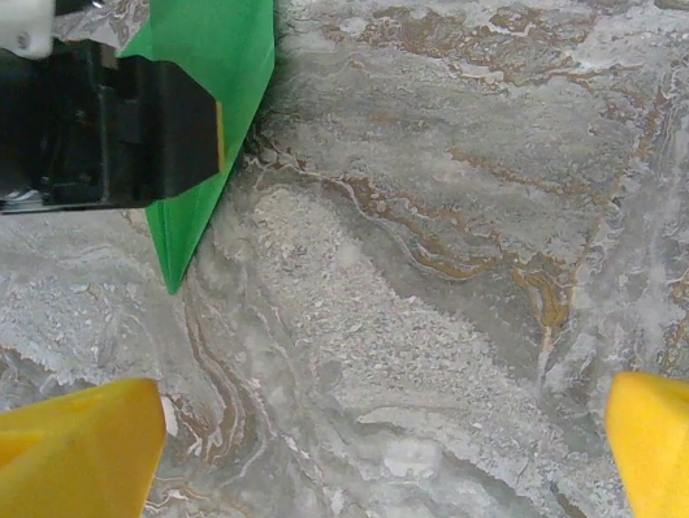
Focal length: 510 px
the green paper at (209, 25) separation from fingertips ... 25.7 cm.
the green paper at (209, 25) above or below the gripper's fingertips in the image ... Above.
